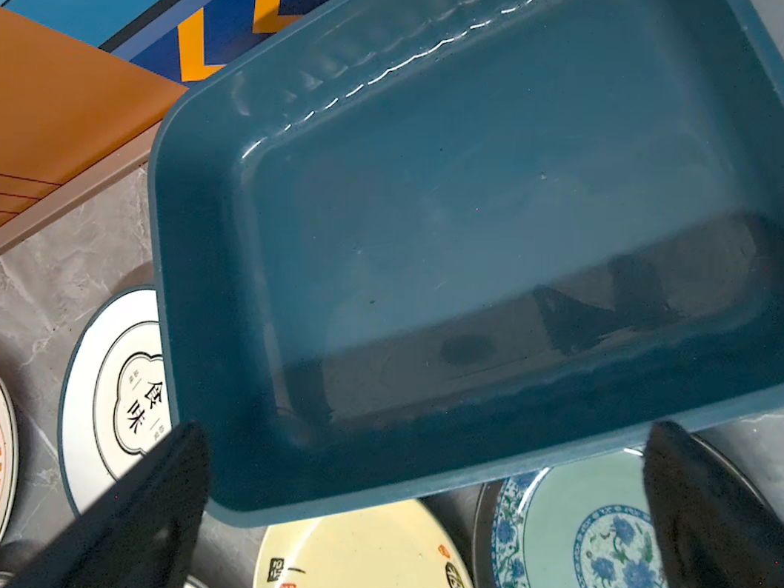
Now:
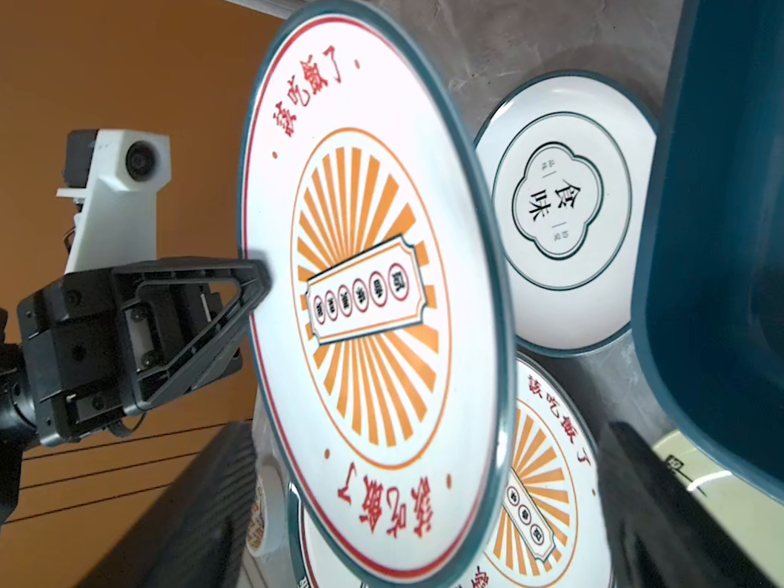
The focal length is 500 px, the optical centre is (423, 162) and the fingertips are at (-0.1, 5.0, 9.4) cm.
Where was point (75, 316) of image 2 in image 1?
out of view
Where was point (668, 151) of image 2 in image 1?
[167, 335]
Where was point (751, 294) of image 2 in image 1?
[278, 391]
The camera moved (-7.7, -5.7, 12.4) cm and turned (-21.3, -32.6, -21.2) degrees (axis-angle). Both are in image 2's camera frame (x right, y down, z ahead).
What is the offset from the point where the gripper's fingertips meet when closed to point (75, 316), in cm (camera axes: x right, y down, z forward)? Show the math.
In image 1: out of view, so can't triangulate
Depth by eye ≈ 22.5 cm
Right of the camera ≈ -15.6 cm
Down from the camera ≈ 6.5 cm
Offset = (right, down, depth) - fingertips = (-15.6, 6.5, 22.5) - (-0.1, 5.0, 9.4) = (-15.5, 1.5, 13.1) cm
Between the fingers? no
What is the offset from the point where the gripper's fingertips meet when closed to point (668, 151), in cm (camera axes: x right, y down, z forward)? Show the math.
In image 1: (167, 335)
Lens distortion: small
With the camera's turn undone = (167, 335) rotated by (21.3, 32.6, 21.2) degrees = (465, 94)
Shift in x = 465 - 668 = -203 px
Pixels from centre = 465 - 423 = 42 px
Depth = (focal length · move right - pixels from centre · move ahead) / shift = (500 · (-7.7) - 42 · 12.4) / (-203) = (-3850 - 520.8) / (-203) = -4370.8 / (-203) = 21.5 cm
Right of the camera = (x - centre x) · depth / focal length = (668 - 423) · 21.5 / 500 = 10.5 cm
Down from the camera = (y - centre y) · depth / focal length = (151 - 162) · 21.5 / 500 = -0.5 cm
Offset = (right, down, depth) - fingertips = (10.5, -0.5, 21.5) - (-0.1, 5.0, 9.4) = (10.6, -5.5, 12.1) cm
Between the fingers? no
